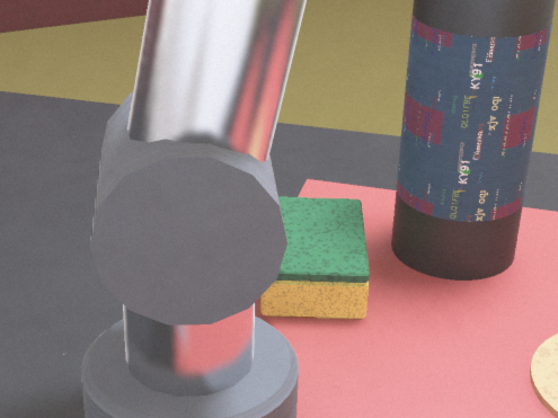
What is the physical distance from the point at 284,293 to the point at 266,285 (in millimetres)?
153

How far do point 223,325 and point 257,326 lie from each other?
0.07 m

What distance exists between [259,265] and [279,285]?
15.6cm

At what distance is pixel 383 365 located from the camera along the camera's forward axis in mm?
567

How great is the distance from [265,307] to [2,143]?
0.993ft

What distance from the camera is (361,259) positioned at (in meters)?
0.60

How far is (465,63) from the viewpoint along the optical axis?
1.915 feet

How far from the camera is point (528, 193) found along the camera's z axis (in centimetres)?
75.0

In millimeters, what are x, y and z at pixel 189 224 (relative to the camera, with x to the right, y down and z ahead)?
(-35, 6, 427)

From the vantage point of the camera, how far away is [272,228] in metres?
0.43

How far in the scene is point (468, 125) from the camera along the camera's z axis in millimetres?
599

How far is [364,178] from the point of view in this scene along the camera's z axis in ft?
2.51

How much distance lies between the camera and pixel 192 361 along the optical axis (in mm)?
474

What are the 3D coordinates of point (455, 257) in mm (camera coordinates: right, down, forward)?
(104, 29, 638)

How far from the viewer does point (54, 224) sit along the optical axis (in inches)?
27.29

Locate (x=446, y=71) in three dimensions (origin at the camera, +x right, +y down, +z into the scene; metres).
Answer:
(0.091, -0.074, 0.590)
